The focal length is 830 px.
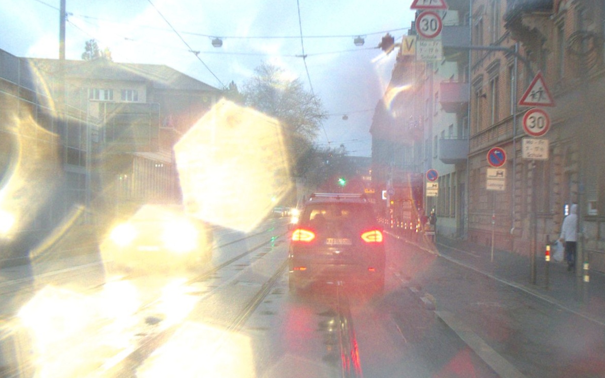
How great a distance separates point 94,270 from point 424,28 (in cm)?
941

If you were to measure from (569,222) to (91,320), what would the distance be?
1351 cm

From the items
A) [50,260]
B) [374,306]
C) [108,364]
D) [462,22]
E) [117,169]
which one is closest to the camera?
[108,364]

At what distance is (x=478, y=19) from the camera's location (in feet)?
57.9

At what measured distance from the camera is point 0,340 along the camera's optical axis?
9.31 m

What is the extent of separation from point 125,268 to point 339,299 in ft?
23.9

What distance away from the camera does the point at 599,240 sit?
21.1 meters

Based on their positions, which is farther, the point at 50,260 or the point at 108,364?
the point at 50,260

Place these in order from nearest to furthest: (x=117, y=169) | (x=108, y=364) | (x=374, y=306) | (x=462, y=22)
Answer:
1. (x=108, y=364)
2. (x=374, y=306)
3. (x=462, y=22)
4. (x=117, y=169)

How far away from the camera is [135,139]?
46.8 m

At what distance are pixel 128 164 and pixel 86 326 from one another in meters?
37.1

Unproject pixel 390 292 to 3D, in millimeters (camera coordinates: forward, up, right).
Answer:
(14648, -1755, 1575)

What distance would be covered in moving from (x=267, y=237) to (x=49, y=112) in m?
27.5

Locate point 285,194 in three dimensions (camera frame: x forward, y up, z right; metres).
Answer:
(14.78, -0.09, -0.30)

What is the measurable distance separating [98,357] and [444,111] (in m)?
11.3

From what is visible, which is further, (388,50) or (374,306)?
(388,50)

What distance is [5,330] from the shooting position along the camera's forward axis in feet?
32.9

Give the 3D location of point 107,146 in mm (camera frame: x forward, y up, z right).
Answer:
(46765, 2239, -10825)

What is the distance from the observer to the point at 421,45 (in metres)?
17.8

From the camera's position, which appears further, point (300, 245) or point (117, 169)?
point (117, 169)

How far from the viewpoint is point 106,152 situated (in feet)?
152

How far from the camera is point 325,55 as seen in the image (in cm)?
1804

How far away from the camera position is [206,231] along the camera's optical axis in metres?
20.5
